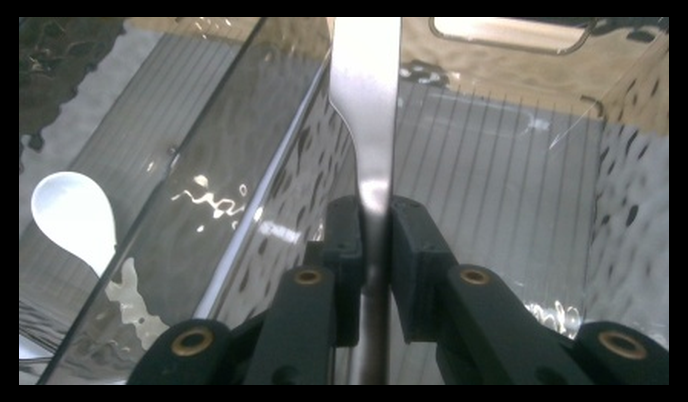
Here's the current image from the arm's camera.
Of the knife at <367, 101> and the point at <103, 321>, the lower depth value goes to the knife at <367, 101>.
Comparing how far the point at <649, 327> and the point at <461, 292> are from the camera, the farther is the point at <649, 327>.
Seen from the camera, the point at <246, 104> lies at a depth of 180 millimeters.
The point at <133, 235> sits 136 millimeters from the camera.
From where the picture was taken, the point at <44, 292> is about 215 millimeters away.
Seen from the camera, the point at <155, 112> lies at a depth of 256 millimeters.
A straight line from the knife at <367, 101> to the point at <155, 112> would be 225 millimeters long.
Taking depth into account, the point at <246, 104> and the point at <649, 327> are 204 millimeters apart.
